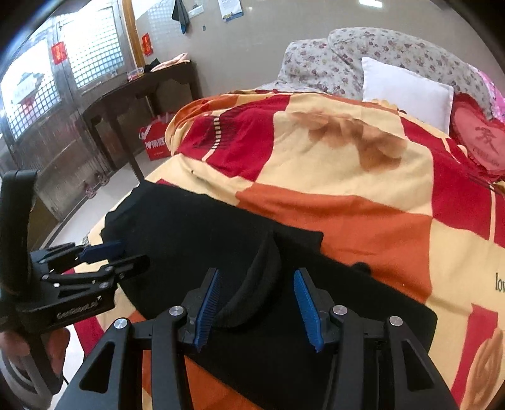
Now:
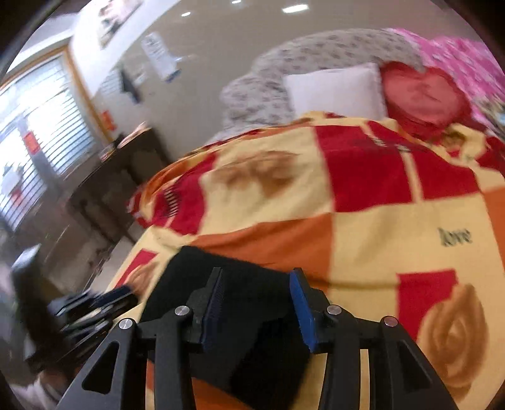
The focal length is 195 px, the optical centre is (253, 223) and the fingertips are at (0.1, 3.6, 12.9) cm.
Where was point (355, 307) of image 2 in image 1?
[441, 325]
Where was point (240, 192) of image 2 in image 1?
[329, 149]
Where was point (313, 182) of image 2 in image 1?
[421, 176]
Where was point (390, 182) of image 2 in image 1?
[478, 211]
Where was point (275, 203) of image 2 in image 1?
[374, 180]
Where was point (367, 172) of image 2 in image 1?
[465, 191]
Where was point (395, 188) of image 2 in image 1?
[480, 219]
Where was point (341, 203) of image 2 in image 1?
[439, 211]
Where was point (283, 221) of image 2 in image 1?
[384, 205]
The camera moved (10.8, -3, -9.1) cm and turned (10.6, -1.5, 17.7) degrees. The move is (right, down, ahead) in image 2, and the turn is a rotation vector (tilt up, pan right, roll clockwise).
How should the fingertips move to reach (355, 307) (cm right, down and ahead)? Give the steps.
In image 1: (441, 325)
Lens distortion: too large to triangulate
Depth ≈ 17.1 cm
Right of the camera ≈ 10.7 cm
Down from the camera ≈ 8.7 cm
From the fingertips = (right, down, depth) − fingertips = (10.7, 8.7, 17.1) − (0.1, 3.6, 12.9) = (10.6, 5.1, 4.2) cm
Would the fingertips close on that exact spot? no
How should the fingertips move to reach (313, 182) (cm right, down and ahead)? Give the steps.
In image 1: (421, 176)
Lens distortion: too large to triangulate
Depth ≈ 27.9 cm
Right of the camera ≈ 9.0 cm
Down from the camera ≈ -6.2 cm
From the fingertips = (right, down, depth) − fingertips = (9.0, -6.2, 27.9) − (0.1, 3.6, 12.9) = (8.9, -9.8, 15.0) cm
Would the fingertips close on that exact spot? no
